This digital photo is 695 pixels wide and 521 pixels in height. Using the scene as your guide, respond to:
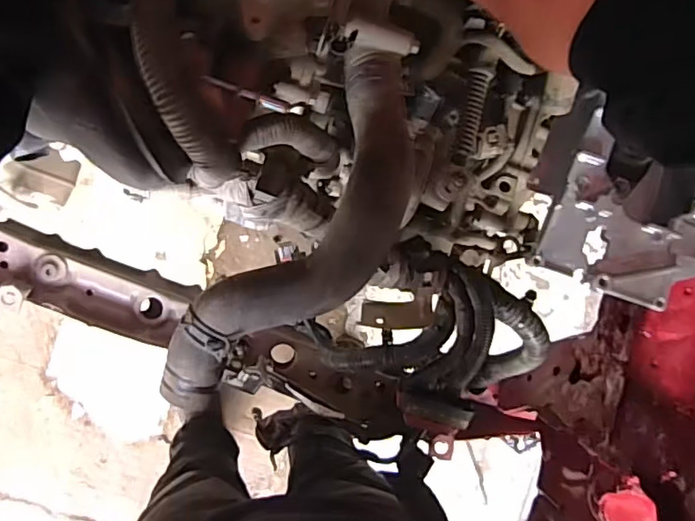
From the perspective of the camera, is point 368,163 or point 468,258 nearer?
point 368,163

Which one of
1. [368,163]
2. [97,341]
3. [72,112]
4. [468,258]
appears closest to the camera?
[72,112]

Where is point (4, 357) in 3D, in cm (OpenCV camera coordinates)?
(-80.5, 22.8, 129.7)

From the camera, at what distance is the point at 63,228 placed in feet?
3.92

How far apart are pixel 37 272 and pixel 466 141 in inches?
23.99

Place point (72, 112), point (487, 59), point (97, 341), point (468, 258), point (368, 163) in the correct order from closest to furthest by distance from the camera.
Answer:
1. point (72, 112)
2. point (368, 163)
3. point (487, 59)
4. point (468, 258)
5. point (97, 341)

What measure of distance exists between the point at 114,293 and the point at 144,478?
727mm

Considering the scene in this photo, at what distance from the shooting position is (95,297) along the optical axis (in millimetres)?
797

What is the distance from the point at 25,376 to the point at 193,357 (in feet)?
3.76

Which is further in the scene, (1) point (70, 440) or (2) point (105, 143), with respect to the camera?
(1) point (70, 440)

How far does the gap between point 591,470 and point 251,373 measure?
40.0 centimetres

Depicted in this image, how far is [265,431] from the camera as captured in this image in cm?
84.5

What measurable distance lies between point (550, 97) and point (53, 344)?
1235 mm

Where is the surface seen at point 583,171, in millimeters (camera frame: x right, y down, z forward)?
(211, -81, 529)

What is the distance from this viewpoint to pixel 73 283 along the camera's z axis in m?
0.79

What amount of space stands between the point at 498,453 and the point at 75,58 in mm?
1397

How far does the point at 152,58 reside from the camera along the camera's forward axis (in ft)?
0.93

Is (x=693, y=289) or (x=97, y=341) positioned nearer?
(x=693, y=289)

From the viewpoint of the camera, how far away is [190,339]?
0.38 metres

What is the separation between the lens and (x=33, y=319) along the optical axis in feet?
4.27

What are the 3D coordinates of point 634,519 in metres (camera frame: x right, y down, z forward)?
(0.276, 0.250, 0.582)

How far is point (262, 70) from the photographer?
420 millimetres

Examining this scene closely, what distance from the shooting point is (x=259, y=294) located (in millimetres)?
376
